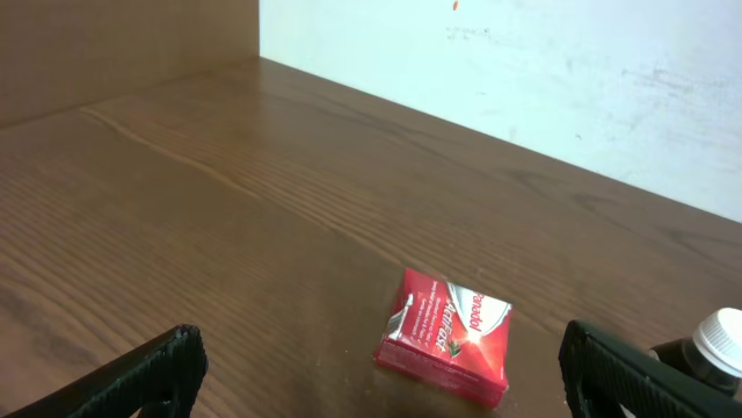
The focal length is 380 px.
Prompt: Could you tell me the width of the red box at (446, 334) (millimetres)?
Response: 81 mm

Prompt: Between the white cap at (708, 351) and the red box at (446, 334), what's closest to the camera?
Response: the white cap

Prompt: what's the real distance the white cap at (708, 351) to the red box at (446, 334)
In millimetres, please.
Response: 137 mm

